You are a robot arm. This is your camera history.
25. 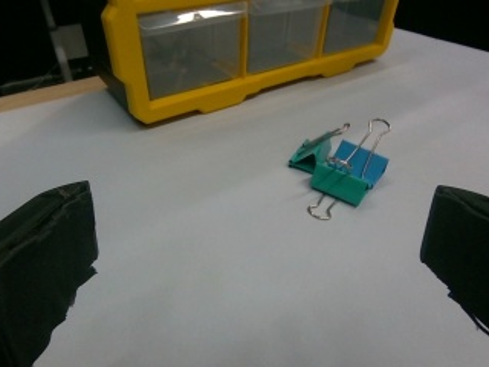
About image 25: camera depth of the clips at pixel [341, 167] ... 274 mm
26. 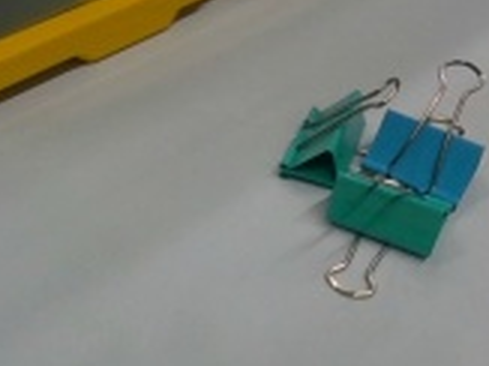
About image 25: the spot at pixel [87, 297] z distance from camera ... 191 mm
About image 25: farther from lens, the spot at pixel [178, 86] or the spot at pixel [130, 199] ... the spot at pixel [178, 86]
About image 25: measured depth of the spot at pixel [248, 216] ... 249 mm
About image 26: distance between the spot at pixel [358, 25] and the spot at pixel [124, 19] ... 126 mm
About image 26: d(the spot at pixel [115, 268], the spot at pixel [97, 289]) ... 11 mm
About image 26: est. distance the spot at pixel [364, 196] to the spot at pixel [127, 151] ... 107 mm
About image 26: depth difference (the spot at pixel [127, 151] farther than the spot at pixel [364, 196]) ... 42 mm
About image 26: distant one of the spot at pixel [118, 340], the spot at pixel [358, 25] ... the spot at pixel [358, 25]
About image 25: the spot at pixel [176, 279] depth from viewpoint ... 205 mm
